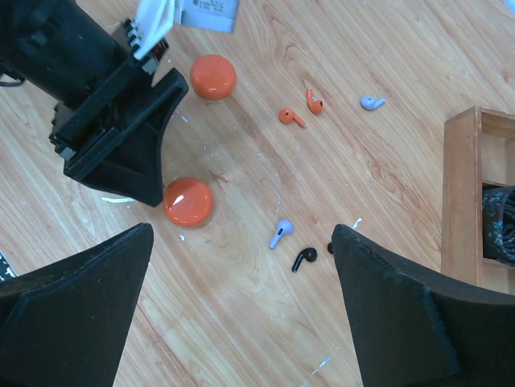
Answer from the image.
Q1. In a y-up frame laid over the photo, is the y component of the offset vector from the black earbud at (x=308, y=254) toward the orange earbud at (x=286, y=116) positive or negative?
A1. Positive

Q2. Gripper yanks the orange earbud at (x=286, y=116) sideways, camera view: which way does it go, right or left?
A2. Left

